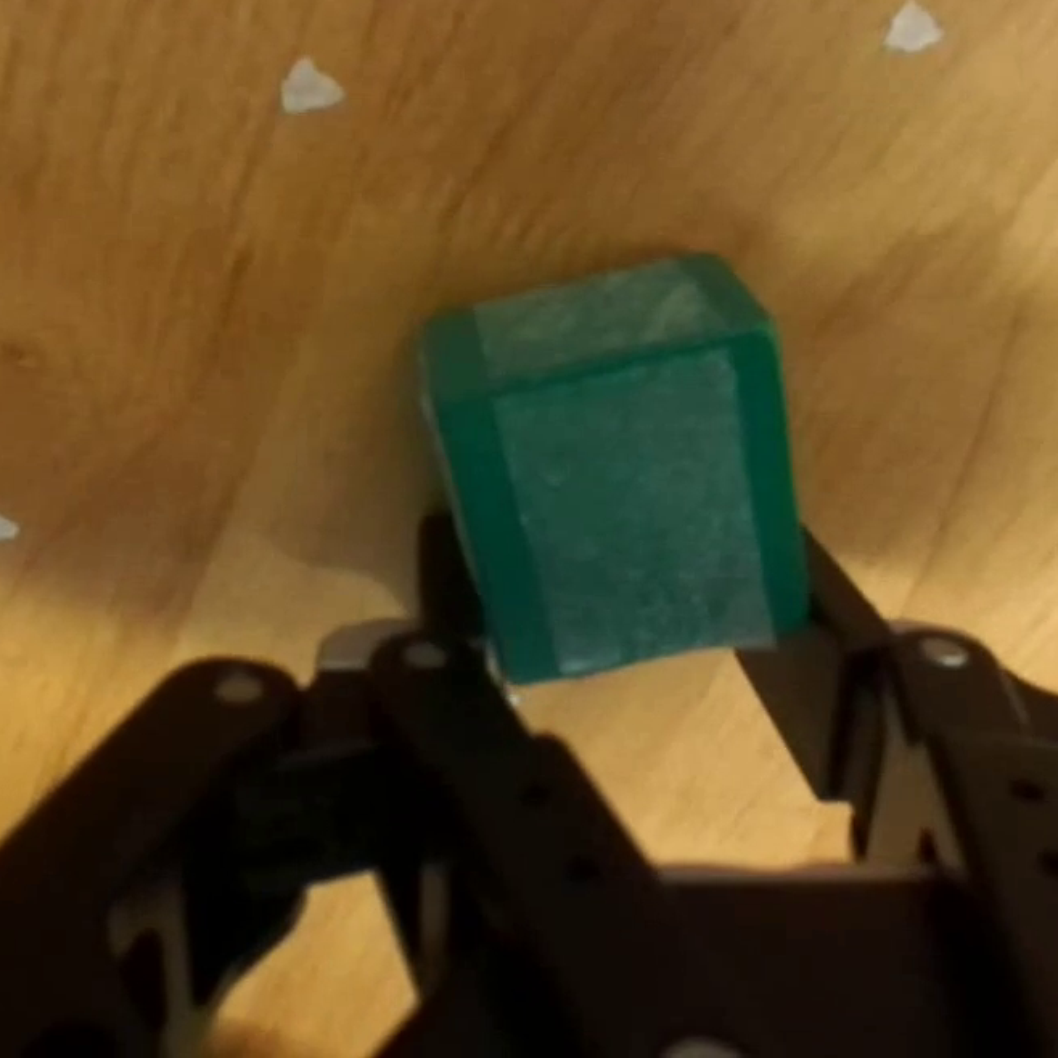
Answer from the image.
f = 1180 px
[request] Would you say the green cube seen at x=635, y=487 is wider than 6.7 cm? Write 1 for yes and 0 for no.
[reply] 0
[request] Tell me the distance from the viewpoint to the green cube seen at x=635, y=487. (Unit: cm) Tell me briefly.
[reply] Around 13.2 cm.
